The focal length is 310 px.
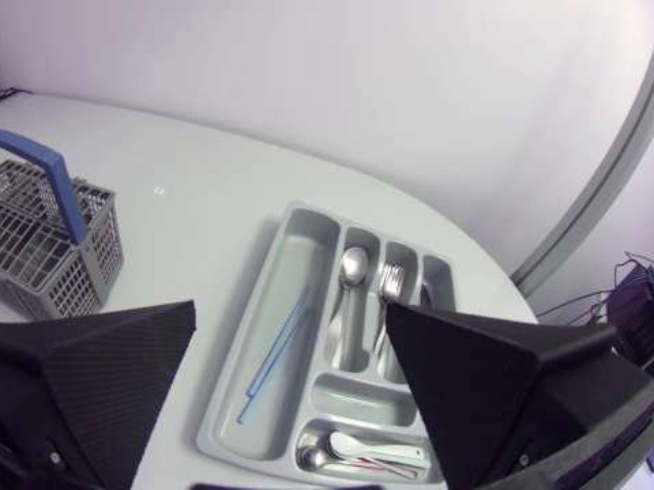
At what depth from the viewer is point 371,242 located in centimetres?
47.3

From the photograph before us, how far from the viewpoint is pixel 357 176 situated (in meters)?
0.691

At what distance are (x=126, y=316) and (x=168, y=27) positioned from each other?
712 millimetres

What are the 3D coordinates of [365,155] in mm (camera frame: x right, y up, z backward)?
(93, 207, -700)

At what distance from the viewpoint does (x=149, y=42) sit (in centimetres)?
50.7

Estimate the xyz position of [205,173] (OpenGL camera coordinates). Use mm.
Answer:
(-223, 131, -528)

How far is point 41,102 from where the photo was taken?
519mm

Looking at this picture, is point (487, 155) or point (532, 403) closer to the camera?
point (532, 403)

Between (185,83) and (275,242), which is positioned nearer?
(275,242)

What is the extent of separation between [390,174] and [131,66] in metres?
0.695

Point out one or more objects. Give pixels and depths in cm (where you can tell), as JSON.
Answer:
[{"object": "organizer", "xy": [274, 267]}, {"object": "spoon", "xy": [353, 267], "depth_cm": 45.4}, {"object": "thin blue stick", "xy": [277, 346], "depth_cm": 34.8}, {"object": "fork", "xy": [393, 283], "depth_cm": 46.8}]

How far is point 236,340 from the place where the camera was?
295 millimetres

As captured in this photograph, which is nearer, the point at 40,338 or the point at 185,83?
the point at 40,338

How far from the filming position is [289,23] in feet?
1.630

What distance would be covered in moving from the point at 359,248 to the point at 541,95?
580 mm

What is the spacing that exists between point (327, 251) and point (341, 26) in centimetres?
43.8

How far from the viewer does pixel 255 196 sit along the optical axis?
0.527 meters

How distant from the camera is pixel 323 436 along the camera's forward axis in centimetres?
28.9
